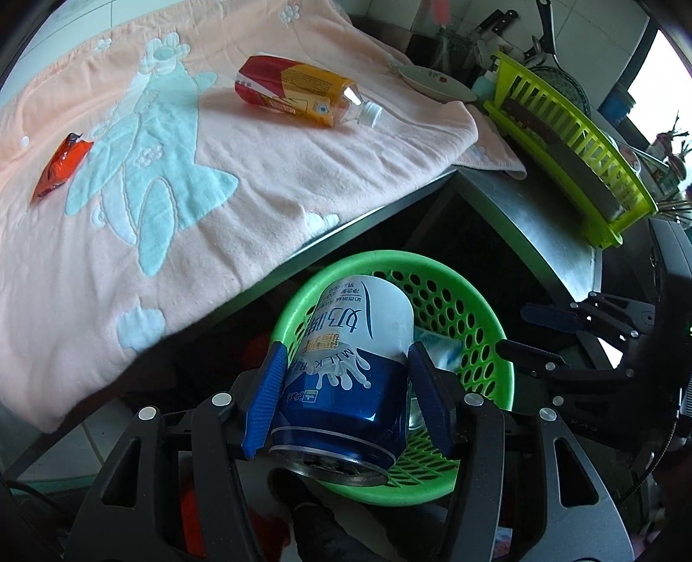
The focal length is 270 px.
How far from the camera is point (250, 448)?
2.56 inches

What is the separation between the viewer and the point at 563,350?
1.032 feet

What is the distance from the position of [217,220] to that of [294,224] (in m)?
0.063

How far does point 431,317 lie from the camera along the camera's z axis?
35.5 centimetres

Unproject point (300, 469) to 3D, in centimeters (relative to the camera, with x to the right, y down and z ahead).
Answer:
(-2.1, 8.4, 9.5)

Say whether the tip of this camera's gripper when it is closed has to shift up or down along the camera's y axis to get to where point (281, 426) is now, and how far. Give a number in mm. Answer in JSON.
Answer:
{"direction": "down", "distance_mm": 23}

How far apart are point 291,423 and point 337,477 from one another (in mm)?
37

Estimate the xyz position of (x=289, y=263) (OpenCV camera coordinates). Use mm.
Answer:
(-44, -12, 200)

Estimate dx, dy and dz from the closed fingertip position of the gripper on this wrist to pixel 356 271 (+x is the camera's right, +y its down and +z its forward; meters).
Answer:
(0.009, -0.043, 0.153)

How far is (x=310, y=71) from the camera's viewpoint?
0.760 ft

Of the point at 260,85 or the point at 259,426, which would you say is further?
the point at 260,85

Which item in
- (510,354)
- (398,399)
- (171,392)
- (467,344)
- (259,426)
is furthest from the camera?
(171,392)

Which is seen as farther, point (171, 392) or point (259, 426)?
point (171, 392)

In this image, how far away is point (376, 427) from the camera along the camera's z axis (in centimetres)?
8.6

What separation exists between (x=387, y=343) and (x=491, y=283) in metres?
0.380

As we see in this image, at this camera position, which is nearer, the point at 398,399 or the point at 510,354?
the point at 398,399

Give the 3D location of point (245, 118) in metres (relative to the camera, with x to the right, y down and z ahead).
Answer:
(-0.123, -0.194, 0.263)

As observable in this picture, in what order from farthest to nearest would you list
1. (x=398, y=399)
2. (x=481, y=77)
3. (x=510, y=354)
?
(x=481, y=77) → (x=510, y=354) → (x=398, y=399)

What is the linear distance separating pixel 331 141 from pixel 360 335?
0.764 ft

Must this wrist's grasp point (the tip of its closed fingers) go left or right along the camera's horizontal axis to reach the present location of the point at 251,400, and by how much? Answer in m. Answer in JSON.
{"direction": "left", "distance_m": 0.031}

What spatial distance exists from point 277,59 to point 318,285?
0.897ft

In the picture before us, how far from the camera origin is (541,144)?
0.345 m

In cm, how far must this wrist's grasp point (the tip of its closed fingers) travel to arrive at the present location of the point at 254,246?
9.1

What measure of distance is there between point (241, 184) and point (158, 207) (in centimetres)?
7.9

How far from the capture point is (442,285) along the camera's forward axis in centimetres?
31.2

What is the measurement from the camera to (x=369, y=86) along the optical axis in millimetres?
380

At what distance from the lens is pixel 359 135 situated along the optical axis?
284 millimetres
